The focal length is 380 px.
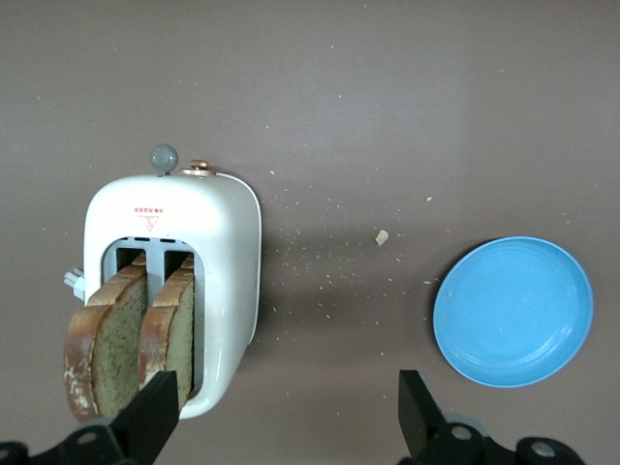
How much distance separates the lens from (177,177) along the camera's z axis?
32.2 centimetres

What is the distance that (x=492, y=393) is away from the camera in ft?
1.669

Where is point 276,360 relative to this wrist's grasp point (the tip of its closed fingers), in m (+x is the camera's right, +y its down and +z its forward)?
(-0.039, 0.104, 0.339)

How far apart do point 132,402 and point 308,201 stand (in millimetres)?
364

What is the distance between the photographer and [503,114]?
0.450m

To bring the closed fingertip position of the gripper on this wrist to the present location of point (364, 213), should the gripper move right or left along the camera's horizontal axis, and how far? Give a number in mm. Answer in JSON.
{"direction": "right", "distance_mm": 75}

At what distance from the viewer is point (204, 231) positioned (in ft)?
1.028

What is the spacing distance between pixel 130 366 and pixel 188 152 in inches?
10.16

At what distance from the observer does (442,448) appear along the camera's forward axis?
98 mm

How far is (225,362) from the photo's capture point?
34.0 centimetres

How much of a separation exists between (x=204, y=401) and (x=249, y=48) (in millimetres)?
385

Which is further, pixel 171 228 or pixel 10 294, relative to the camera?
pixel 10 294

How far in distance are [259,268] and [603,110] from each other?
1.503 feet

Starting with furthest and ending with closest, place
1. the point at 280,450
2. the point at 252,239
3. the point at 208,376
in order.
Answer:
the point at 280,450, the point at 252,239, the point at 208,376

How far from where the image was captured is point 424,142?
45.6 centimetres

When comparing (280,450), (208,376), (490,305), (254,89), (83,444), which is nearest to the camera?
(83,444)

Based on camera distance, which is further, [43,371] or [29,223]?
[43,371]

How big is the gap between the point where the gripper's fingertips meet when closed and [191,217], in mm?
189

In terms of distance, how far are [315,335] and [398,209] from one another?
19.7 cm

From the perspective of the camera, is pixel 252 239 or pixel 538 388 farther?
pixel 538 388

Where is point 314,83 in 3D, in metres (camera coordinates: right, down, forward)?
(0.001, -0.182, 0.446)

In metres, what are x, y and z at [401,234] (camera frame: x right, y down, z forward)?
(0.112, -0.002, 0.475)

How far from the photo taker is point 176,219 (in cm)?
31.0

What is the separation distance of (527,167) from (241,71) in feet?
1.204

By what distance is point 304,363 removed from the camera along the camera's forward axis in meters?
0.504

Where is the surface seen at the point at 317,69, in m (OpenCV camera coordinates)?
(0.005, -0.199, 0.443)

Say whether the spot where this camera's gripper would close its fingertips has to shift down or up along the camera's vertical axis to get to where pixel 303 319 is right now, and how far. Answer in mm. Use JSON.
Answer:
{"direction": "down", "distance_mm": 46}
